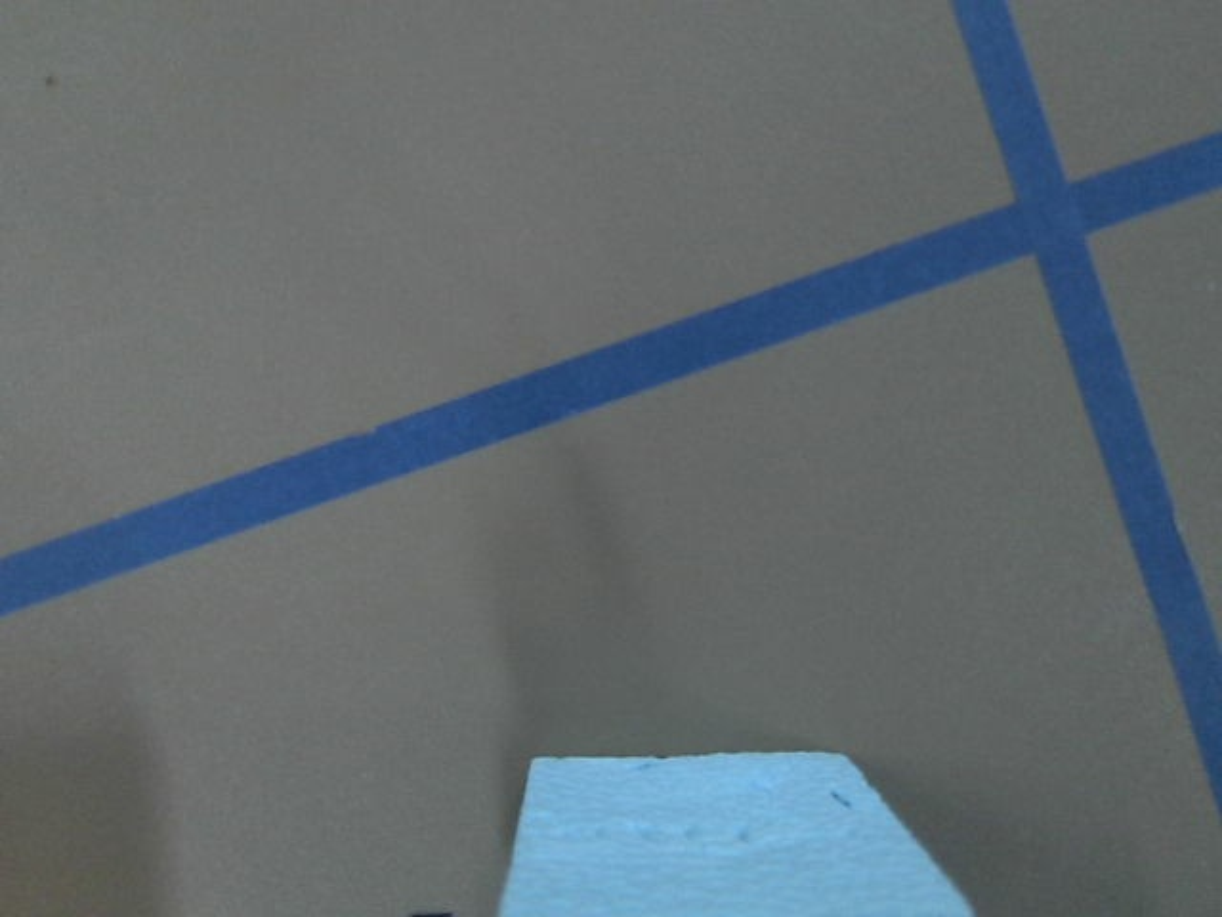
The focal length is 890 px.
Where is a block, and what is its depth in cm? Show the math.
Location: (701, 835)
Opposite edges: (518, 834), (909, 834)
Span in pixels = 909 − 518 = 391 px
Real span ≈ 5.8 cm
Distance = focal length × real span / span in pixels = 890 × 5.8 / 391 = 13.2 cm
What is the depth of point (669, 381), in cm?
16.3
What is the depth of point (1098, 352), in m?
0.166
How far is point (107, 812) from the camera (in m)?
0.161
